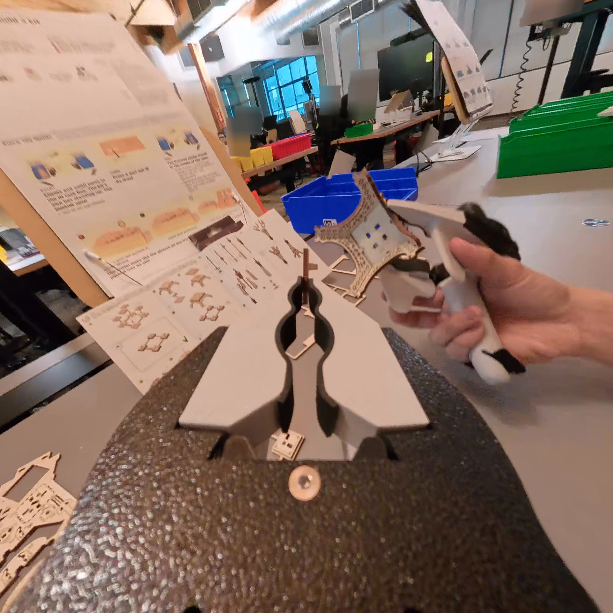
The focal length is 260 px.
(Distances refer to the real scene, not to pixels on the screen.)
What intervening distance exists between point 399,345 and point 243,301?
1.155 ft

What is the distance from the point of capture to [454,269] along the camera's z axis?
0.614 feet

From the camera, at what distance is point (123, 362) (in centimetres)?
32.8

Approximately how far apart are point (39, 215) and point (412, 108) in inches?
184.84

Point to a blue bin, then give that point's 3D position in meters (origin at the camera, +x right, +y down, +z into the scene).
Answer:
(331, 202), at (0.060, -0.244, 0.605)

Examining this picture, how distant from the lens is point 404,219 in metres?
0.197

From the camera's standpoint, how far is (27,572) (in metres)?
0.219

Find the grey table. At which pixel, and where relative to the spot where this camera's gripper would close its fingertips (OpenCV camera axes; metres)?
(547, 414), offset (0.214, 0.111, 0.076)

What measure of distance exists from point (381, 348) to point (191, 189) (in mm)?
489

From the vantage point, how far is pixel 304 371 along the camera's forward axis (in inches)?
13.00

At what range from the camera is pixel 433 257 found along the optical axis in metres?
0.476

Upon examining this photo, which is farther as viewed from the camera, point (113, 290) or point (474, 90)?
point (474, 90)

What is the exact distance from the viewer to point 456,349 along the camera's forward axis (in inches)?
8.70

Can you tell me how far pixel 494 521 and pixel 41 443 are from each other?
48.7 centimetres

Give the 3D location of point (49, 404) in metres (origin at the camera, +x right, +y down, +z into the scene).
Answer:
(-0.385, 0.148, 0.385)

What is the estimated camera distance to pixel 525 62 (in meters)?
4.294

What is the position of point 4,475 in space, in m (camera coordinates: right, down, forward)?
(-0.354, 0.199, 0.302)

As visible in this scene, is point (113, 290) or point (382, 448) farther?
point (113, 290)
